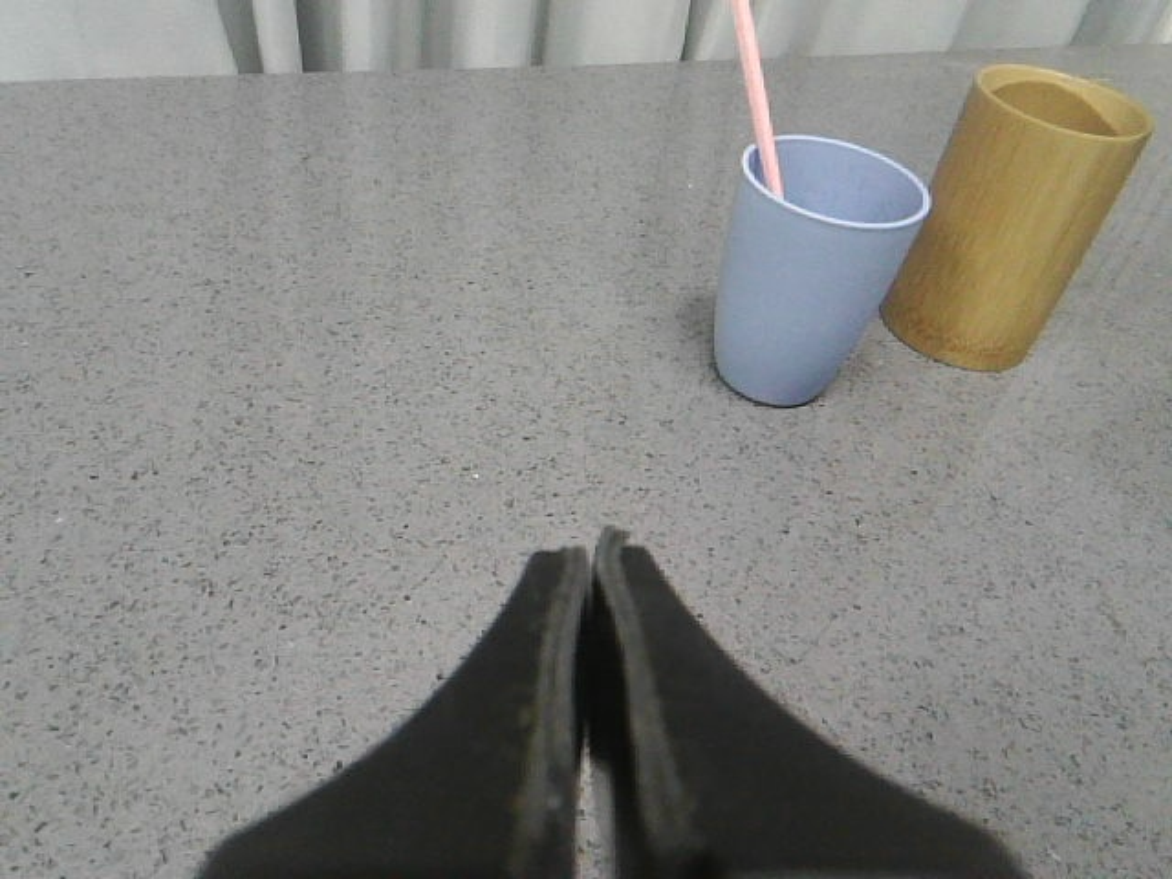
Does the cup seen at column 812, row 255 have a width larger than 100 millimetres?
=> no
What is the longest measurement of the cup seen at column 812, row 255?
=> 119 millimetres
